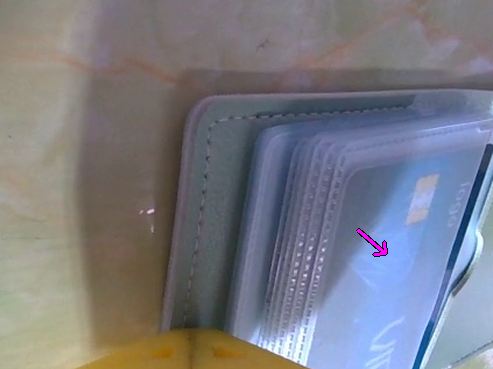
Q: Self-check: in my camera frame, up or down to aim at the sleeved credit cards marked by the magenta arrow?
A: up
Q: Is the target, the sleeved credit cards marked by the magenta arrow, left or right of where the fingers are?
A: right
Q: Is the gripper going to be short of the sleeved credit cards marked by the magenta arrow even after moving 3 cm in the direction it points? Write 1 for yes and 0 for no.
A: 0
